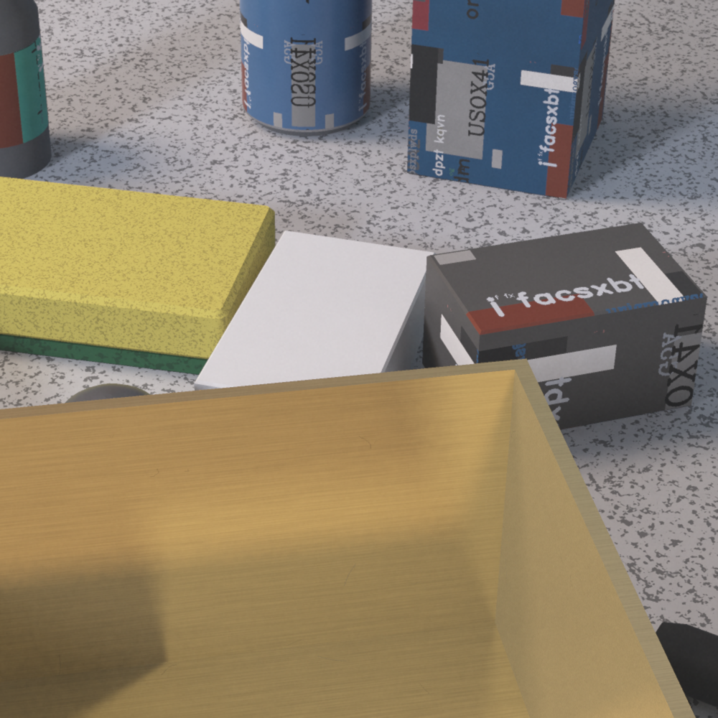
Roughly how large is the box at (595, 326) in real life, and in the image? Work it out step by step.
True size ≈ 9.2 cm
Endpoints: (423, 353), (705, 309)
Size in pixels = √((705 - 423)² + (353 - 309)²) = 285 px
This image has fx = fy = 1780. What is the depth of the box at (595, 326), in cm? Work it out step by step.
Distance from the camera = focal length × true size / size in pixels = 1780 × 9.2 / 285 = 57.5 cm
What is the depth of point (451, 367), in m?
0.434
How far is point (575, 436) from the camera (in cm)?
55.6
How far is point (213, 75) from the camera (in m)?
0.766
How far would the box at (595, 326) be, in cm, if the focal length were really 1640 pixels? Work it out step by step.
Distance from the camera = focal length × true size / size in pixels = 1640 × 9.2 / 285 = 52.9 cm
